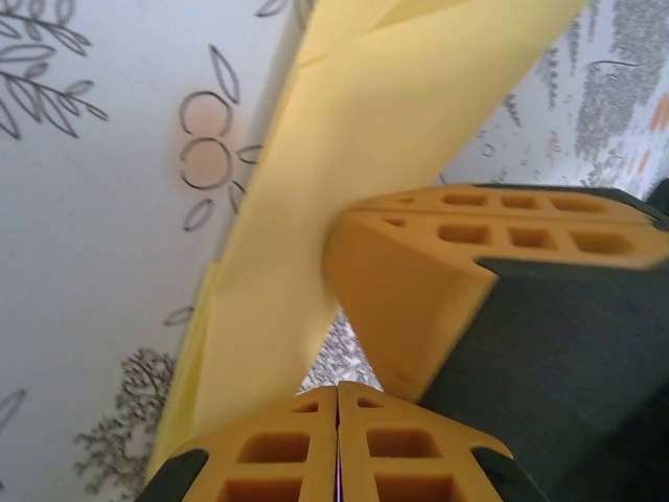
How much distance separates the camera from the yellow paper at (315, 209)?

roughly 3.5 inches

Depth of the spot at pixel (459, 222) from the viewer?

roughly 3.3 inches

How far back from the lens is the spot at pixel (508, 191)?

roughly 3.9 inches

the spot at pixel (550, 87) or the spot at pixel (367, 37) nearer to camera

the spot at pixel (367, 37)

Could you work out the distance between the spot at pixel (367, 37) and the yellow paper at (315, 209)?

roughly 1.4 inches

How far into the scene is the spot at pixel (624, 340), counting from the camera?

roughly 2.4 inches

